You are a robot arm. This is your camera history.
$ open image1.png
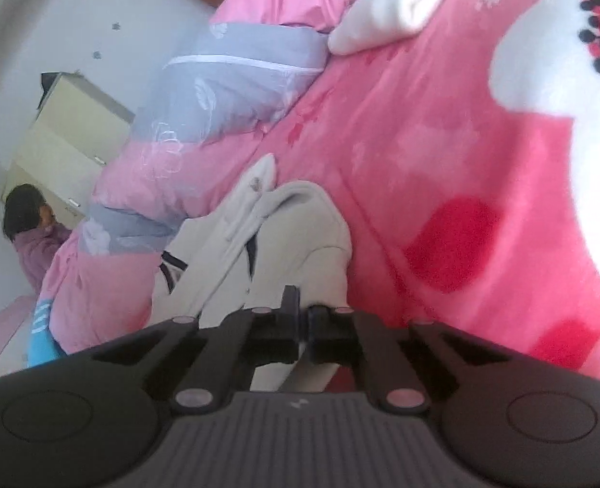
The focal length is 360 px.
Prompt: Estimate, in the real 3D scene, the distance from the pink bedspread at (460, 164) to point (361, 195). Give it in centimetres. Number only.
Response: 8.3

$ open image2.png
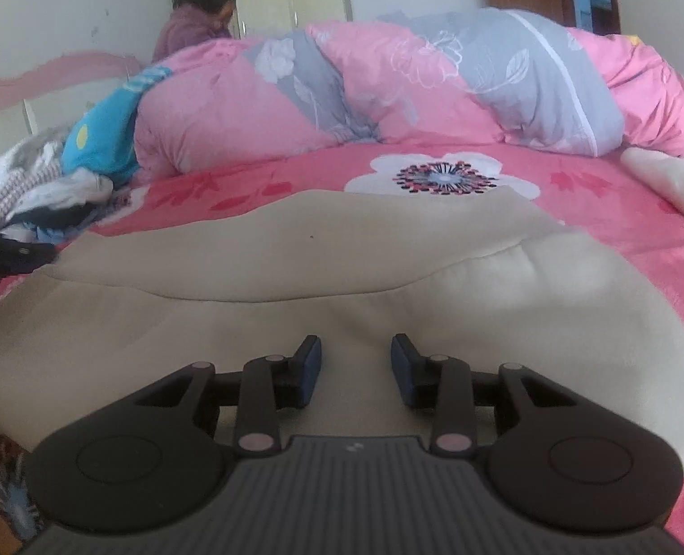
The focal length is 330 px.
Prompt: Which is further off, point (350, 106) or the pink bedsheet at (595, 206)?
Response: point (350, 106)

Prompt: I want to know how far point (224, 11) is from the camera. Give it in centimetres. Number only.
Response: 85.4

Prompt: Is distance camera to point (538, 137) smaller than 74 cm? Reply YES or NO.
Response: YES.

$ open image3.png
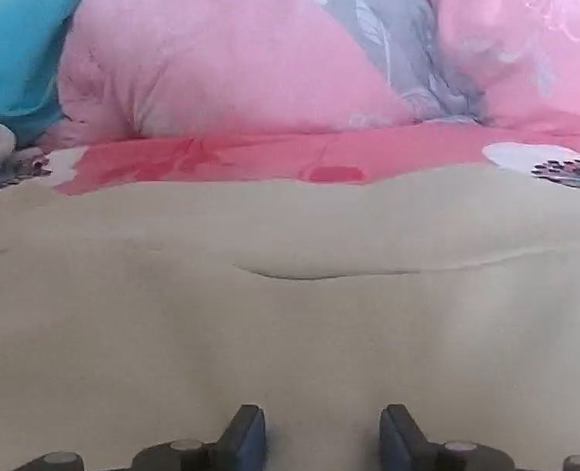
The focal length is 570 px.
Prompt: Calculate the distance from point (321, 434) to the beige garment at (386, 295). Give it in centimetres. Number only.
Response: 6.2

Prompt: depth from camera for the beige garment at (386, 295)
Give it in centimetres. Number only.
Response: 18.3

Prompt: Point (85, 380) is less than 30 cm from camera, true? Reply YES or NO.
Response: YES.

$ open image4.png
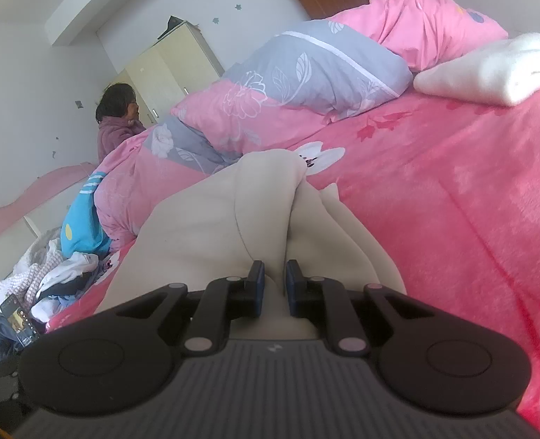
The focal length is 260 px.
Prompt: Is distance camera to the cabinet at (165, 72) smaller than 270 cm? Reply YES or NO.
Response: YES.

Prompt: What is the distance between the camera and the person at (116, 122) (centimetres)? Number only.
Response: 107.3

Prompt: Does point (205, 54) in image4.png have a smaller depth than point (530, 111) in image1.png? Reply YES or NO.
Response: NO.

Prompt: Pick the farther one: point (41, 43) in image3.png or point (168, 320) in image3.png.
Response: point (41, 43) in image3.png

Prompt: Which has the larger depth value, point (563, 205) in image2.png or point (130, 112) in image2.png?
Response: point (130, 112) in image2.png

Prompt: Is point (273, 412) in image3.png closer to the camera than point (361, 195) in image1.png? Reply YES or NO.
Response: YES.

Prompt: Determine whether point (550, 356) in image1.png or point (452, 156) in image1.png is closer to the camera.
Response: point (550, 356) in image1.png

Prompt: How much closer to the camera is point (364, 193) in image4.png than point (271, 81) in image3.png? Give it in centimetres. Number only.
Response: 35.5

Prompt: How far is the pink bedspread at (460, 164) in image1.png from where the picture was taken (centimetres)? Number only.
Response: 17.6

